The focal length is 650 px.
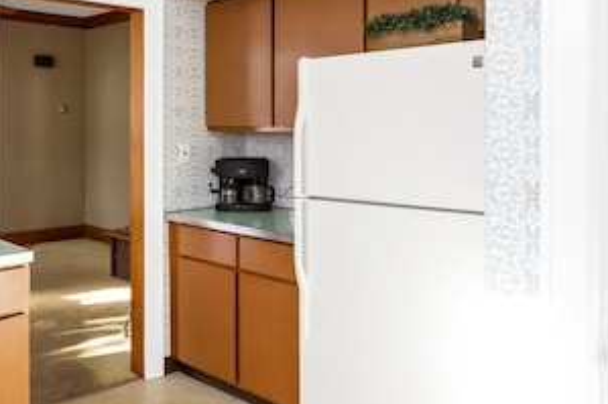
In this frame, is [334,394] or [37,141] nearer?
[334,394]

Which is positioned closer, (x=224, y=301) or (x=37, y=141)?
(x=224, y=301)

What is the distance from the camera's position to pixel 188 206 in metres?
3.83

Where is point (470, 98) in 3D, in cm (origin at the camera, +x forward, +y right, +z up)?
(222, 54, 35)

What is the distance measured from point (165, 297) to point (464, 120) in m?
2.22

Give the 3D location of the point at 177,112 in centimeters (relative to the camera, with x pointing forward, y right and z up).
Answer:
(373, -75, 53)

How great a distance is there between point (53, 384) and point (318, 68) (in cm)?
236

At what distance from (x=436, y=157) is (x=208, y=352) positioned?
1.91 metres

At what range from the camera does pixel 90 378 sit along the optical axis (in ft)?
12.1

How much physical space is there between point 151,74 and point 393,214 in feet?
6.01

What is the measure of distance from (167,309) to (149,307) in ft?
0.43

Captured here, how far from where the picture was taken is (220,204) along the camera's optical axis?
153 inches

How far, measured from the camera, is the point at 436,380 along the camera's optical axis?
2375 millimetres

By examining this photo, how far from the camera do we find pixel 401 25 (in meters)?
2.45

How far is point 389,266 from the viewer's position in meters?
2.47

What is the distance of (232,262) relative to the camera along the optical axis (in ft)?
11.1

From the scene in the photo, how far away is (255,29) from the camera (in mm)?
3600

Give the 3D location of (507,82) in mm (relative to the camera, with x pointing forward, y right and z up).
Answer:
(1747, 521, 318)

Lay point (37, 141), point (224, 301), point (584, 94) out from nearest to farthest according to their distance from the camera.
point (584, 94), point (224, 301), point (37, 141)

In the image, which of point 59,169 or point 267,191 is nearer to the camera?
point 267,191

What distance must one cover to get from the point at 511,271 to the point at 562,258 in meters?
0.15

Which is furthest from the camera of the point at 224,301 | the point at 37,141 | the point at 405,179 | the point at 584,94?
the point at 37,141

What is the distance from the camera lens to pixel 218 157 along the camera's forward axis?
4.00m
